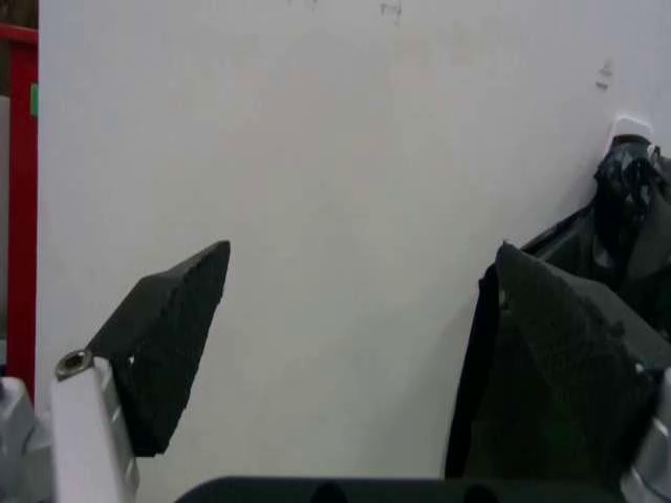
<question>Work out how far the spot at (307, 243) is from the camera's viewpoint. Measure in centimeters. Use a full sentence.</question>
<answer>Measured from the camera, the spot at (307, 243) is 46.9 cm away.</answer>
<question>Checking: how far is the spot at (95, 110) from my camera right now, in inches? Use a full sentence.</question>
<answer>Along the camera's viewing axis, the spot at (95, 110) is 17.5 in out.</answer>
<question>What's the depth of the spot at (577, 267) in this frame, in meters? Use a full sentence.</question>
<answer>The spot at (577, 267) is at a depth of 0.429 m.</answer>
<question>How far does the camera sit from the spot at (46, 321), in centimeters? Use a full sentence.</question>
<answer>Measured from the camera, the spot at (46, 321) is 49.0 cm away.</answer>
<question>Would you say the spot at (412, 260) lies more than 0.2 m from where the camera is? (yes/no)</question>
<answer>yes</answer>
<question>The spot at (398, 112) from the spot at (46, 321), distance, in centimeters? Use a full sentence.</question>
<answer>The 3D distance between the spot at (398, 112) and the spot at (46, 321) comes to 54.8 cm.</answer>
